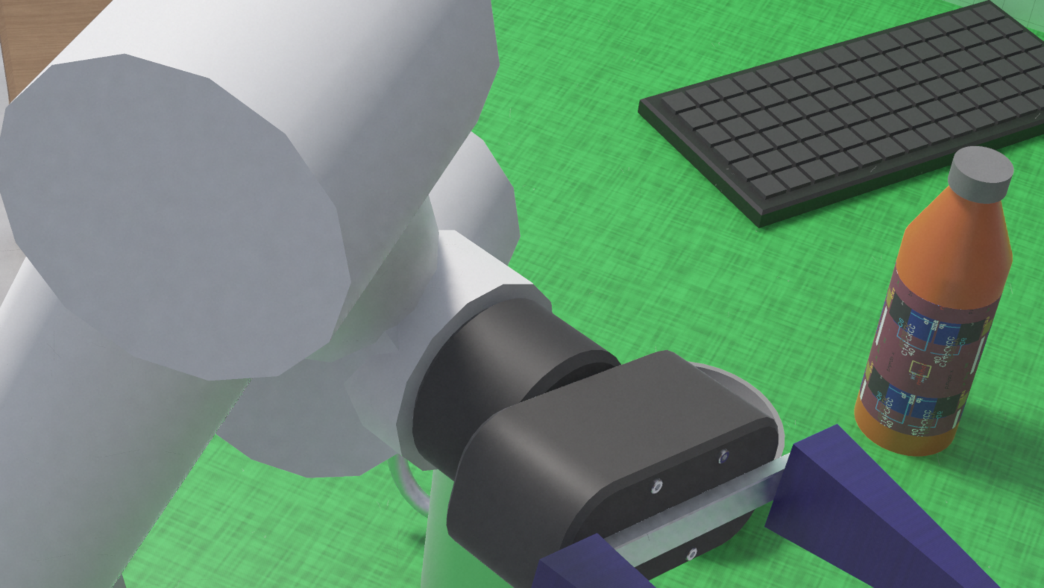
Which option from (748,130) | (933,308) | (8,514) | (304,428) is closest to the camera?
(8,514)

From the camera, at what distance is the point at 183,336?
0.545 metres

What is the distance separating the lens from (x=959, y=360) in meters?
1.093

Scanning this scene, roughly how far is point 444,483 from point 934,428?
306 millimetres

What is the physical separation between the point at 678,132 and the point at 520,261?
0.158 m

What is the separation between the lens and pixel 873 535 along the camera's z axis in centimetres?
68.5

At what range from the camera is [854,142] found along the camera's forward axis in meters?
1.324

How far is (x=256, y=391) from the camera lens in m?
0.732

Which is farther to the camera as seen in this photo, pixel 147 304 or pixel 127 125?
pixel 147 304

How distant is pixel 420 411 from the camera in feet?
2.289

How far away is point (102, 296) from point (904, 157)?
85.5 centimetres

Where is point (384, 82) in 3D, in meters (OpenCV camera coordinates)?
(-0.035, -0.053, 0.529)

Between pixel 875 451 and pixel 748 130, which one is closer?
pixel 875 451

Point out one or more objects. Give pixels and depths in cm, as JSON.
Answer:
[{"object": "bottle", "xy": [939, 310], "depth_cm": 107.0}]

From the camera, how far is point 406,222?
56.2 centimetres

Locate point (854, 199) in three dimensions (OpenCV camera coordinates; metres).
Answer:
(0.206, -0.058, 1.307)

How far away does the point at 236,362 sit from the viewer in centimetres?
54.4

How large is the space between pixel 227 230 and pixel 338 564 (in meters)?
0.536
